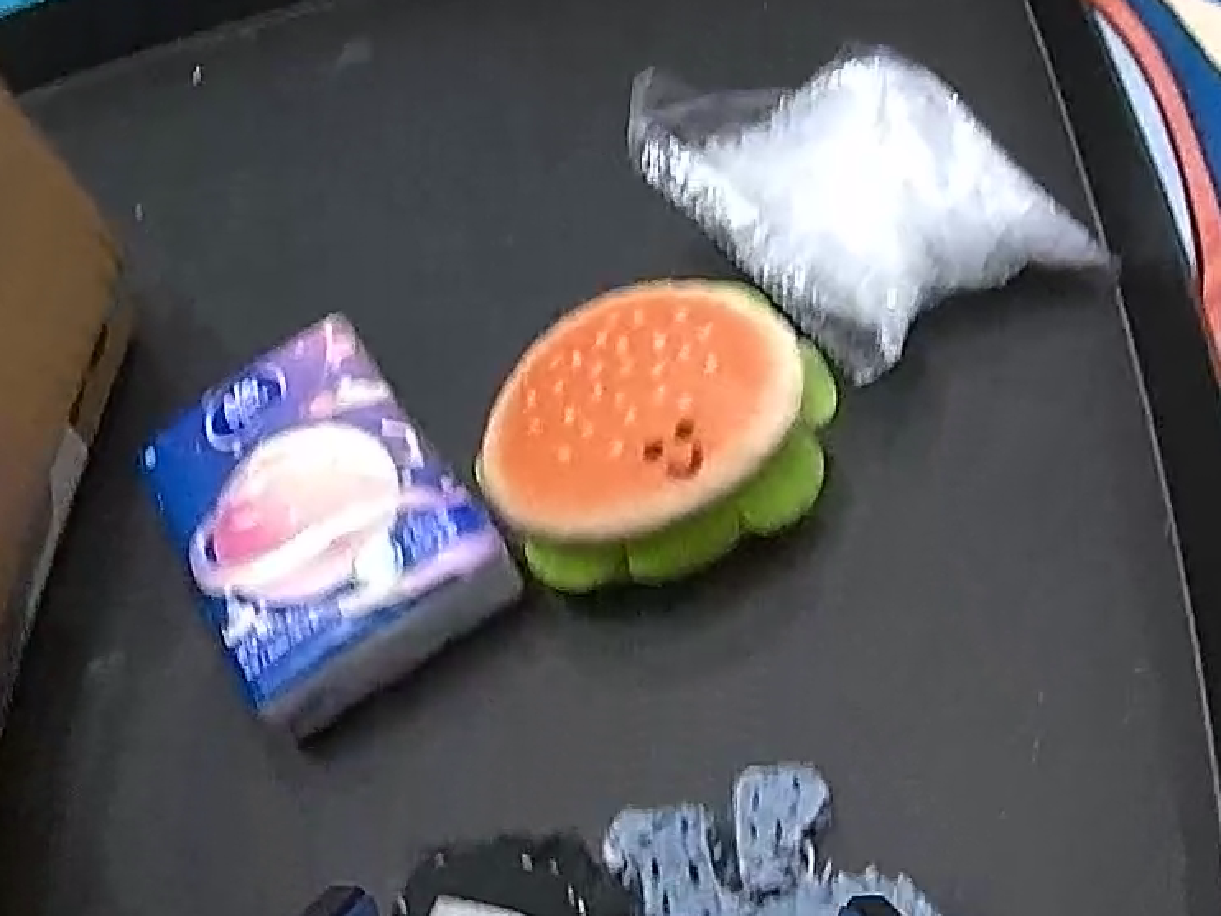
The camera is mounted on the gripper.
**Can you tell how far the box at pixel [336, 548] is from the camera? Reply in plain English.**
The distance from the camera to the box at pixel [336, 548] is 20.3 cm.

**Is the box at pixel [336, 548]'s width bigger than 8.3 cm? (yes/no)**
no

